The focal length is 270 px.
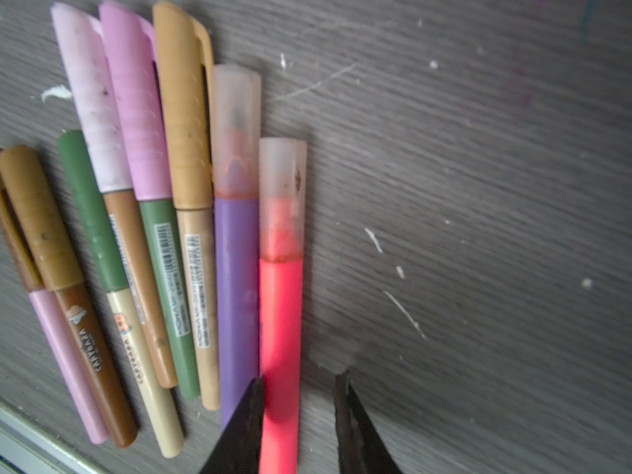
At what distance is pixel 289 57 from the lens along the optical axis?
0.084m

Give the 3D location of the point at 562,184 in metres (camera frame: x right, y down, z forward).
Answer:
(0.069, -0.014, 0.078)

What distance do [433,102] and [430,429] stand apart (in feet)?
0.348

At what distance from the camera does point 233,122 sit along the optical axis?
80 mm

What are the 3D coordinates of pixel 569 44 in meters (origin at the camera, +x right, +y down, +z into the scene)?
(0.065, -0.046, 0.072)

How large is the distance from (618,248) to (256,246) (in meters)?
0.105

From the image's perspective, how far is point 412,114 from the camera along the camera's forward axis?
0.081 metres

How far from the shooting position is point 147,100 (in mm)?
86

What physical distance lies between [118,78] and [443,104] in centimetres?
10.3

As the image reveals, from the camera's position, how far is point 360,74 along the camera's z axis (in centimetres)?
8.2

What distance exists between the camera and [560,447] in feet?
0.303

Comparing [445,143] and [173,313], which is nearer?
[445,143]

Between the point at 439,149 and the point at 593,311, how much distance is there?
64 mm

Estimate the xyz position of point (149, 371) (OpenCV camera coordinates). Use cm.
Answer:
(-7.2, 5.4, 11.1)

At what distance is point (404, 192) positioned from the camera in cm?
8.6

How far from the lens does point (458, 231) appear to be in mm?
85

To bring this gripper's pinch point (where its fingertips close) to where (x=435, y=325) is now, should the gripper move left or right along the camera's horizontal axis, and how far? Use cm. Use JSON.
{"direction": "right", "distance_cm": 4.6}

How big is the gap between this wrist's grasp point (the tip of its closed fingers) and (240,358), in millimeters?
24

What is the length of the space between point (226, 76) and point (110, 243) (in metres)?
0.075

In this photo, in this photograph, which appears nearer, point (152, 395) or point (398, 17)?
point (398, 17)

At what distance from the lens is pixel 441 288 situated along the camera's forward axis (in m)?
0.090

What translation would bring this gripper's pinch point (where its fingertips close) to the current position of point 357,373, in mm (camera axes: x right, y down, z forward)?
(21, -2, 8)

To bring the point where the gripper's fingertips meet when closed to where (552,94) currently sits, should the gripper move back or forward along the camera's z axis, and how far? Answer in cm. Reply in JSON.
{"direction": "back", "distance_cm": 1.9}

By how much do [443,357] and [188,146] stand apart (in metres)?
0.109

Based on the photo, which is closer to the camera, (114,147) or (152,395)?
(114,147)
